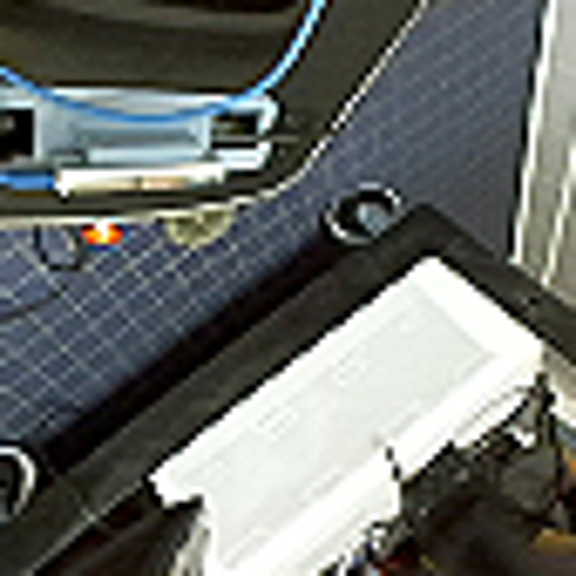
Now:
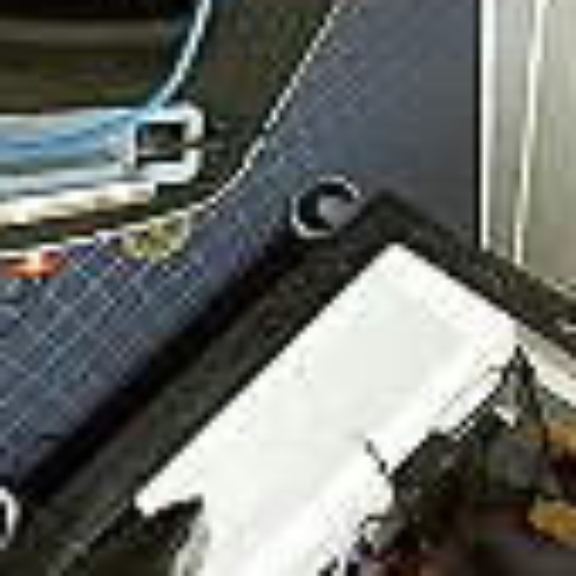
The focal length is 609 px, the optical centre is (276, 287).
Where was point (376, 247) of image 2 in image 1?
[412, 258]
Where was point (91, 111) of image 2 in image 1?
[182, 94]
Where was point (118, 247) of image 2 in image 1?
[161, 230]
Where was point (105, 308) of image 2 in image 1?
[139, 288]
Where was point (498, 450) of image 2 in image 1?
[511, 472]
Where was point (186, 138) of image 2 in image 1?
[258, 129]
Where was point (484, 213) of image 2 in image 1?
[518, 236]
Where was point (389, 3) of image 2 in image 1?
[451, 18]
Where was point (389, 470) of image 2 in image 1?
[403, 478]
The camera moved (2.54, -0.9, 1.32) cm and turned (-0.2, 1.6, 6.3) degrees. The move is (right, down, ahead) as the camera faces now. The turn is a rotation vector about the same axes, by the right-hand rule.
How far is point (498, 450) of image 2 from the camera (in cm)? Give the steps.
Same point in image 1: (511, 472)
Lens distortion: small
Without the rotation = (511, 472) rotated by (0.2, -1.6, -6.3) degrees = (510, 442)
Shift in x = 510 - 498 = 12 px
Pixels from centre = 510 - 276 = 234 px
Depth = (focal length * move right - pixels from centre * move ahead) / shift = (609 * 2.54 - 234 * 1.32) / 12 = (1546.86 - 308.88) / 12 = 1237.98 / 12 = 103.2 cm
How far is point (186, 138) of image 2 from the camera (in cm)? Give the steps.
Same point in image 1: (258, 129)
Lens distortion: small
Without the rotation = (258, 129) rotated by (0.2, -1.6, -6.3) degrees = (224, 130)
Shift in x = 224 - 186 = 38 px
Pixels from centre = 224 - 276 = -52 px
Depth = (focal length * move right - pixels from centre * move ahead) / shift = (609 * 2.54 - (-52) * 1.32) / 38 = (1546.86 - (-68.64)) / 38 = 1615.5 / 38 = 42.5 cm
